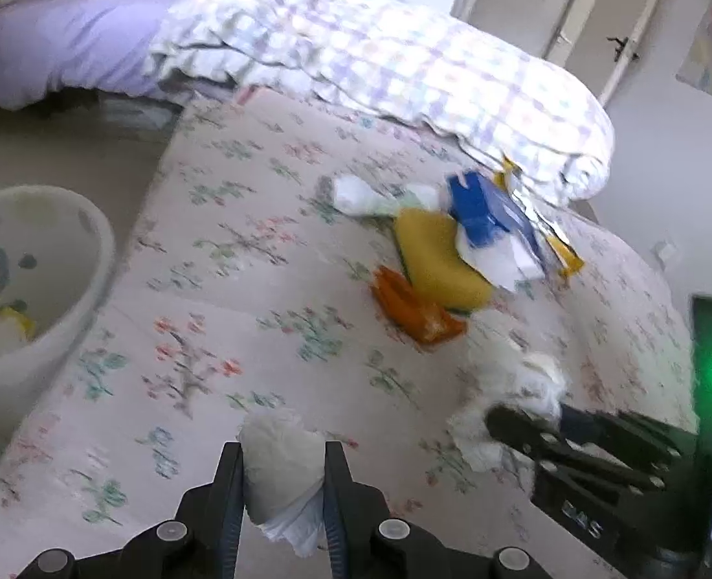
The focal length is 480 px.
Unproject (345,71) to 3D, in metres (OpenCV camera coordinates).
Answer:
(-0.002, -0.285, 0.473)

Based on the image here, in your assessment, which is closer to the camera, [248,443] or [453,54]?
[248,443]

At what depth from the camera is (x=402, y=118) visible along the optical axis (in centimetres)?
49.0

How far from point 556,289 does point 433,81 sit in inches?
11.61

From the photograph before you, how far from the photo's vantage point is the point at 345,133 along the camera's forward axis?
459 millimetres

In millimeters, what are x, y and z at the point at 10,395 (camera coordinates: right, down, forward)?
(-218, 59, 181)

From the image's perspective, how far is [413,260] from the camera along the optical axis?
0.969ft

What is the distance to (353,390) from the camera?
0.725 feet

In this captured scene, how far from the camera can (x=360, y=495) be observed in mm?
80

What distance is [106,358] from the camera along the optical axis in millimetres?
176

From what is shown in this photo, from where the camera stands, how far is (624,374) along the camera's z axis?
0.357 metres

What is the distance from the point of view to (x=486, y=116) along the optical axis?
0.477 m

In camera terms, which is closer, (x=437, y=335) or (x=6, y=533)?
(x=6, y=533)

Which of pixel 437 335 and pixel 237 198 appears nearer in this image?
pixel 437 335

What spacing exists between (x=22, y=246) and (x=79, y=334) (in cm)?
17.8

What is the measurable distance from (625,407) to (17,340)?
1.911ft

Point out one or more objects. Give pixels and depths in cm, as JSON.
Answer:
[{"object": "floral bed sheet", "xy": [200, 306], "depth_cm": 22.2}, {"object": "checked duvet", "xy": [394, 67], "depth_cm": 47.6}, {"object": "white trash bin", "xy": [6, 287], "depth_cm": 28.8}, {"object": "crumpled white tissue", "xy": [281, 475], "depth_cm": 9.1}]

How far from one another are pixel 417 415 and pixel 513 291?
158 mm
